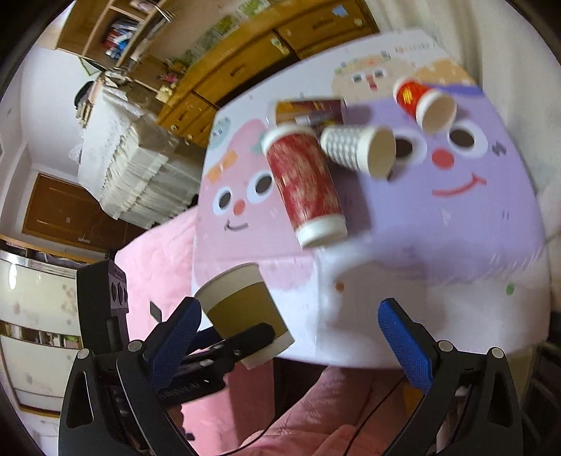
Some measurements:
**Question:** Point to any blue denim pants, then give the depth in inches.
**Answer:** I can't see the blue denim pants here.

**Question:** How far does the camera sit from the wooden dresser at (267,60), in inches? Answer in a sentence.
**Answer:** The depth is 30.6 inches.

